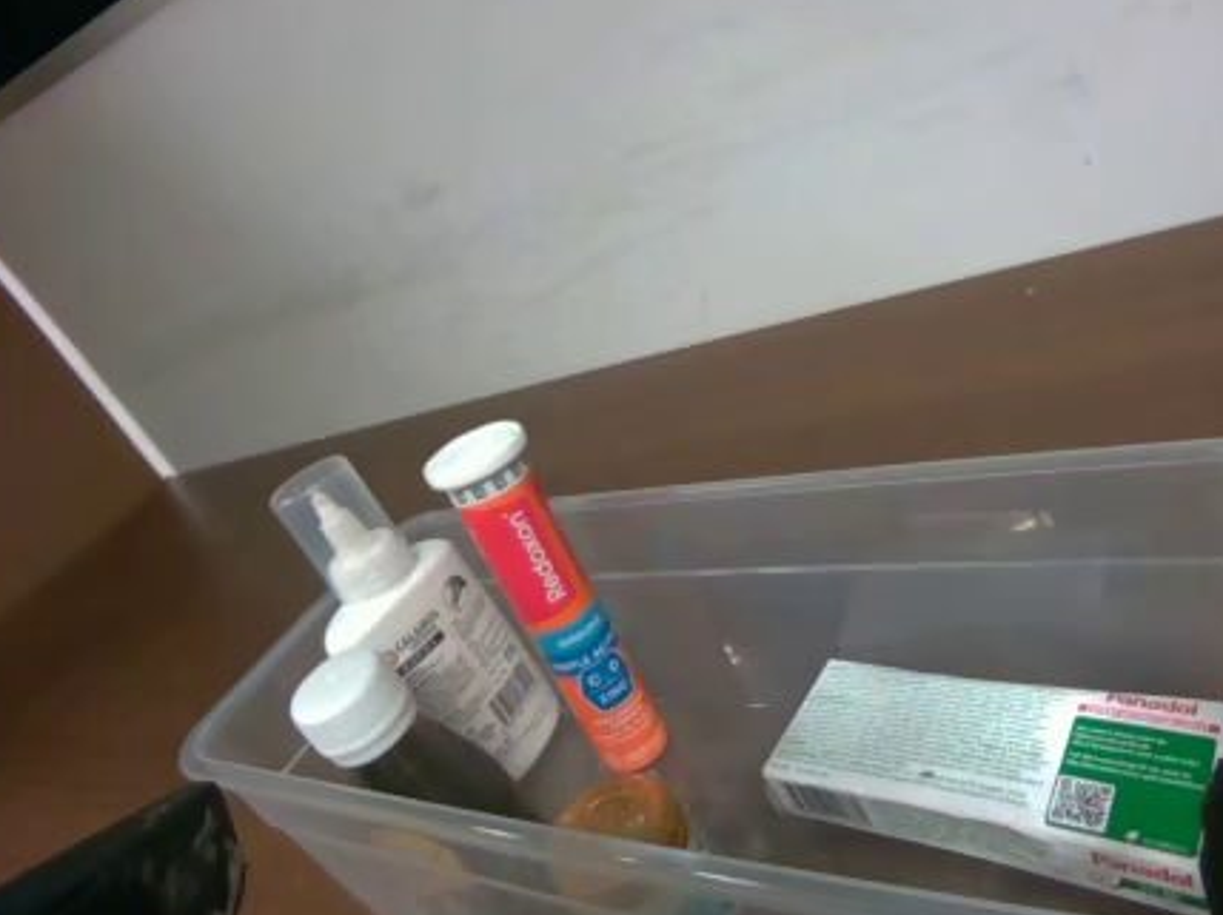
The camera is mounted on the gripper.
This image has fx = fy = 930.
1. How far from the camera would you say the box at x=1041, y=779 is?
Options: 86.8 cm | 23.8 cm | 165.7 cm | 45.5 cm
23.8 cm
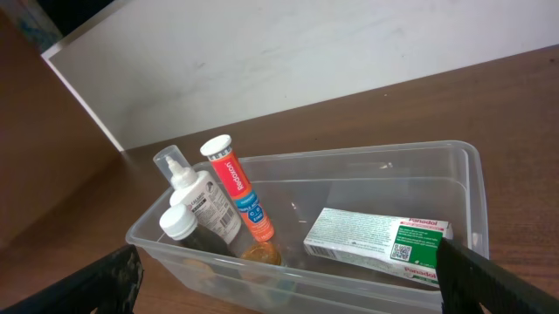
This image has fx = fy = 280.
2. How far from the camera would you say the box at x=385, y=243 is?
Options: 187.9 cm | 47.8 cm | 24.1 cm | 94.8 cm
24.1 cm
